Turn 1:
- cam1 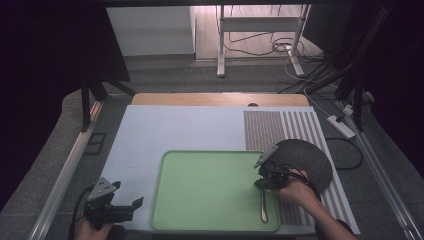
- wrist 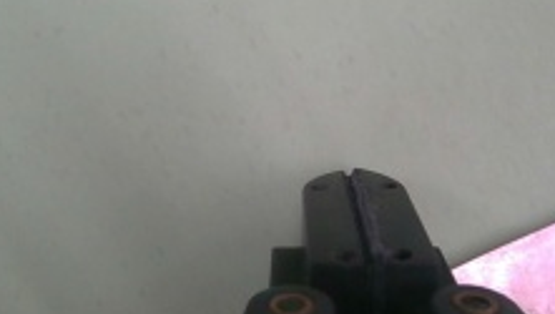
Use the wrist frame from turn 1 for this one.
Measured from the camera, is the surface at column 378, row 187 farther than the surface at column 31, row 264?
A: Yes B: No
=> B
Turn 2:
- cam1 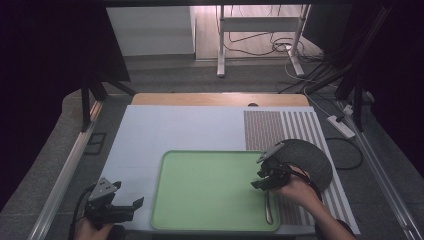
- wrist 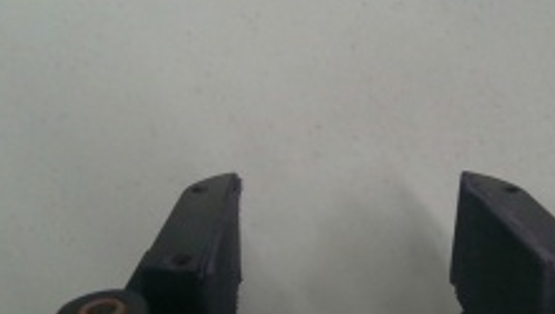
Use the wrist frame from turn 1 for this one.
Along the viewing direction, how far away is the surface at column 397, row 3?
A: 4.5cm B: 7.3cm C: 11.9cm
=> C
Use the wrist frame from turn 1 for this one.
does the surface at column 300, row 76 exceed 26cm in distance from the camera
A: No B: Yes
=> A
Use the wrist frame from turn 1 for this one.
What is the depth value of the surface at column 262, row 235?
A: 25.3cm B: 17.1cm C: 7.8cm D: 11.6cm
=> D
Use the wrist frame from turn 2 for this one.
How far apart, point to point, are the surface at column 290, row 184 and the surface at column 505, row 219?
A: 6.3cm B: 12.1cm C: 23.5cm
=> A
